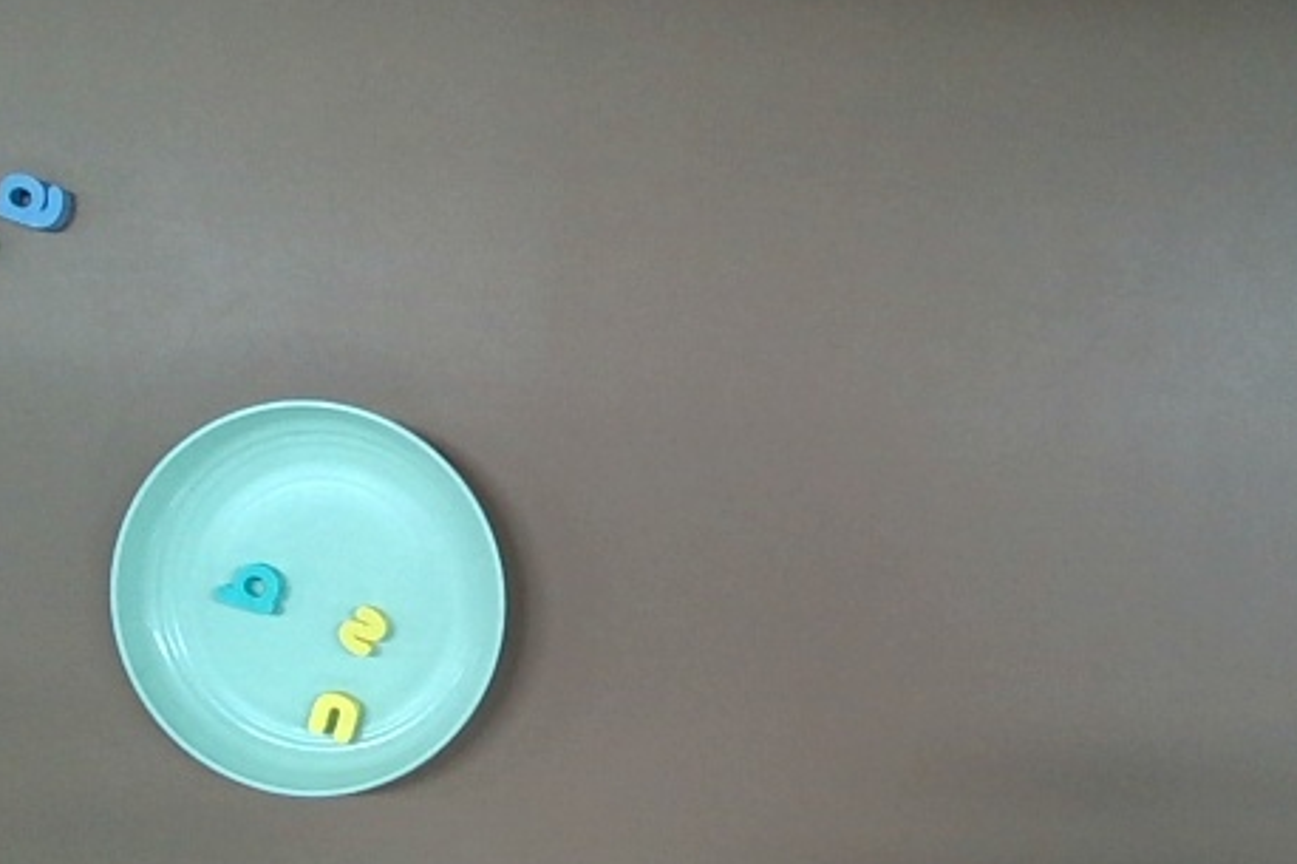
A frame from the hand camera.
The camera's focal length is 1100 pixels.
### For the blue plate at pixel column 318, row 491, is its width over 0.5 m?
No

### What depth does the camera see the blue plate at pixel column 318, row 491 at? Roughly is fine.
About 0.56 m

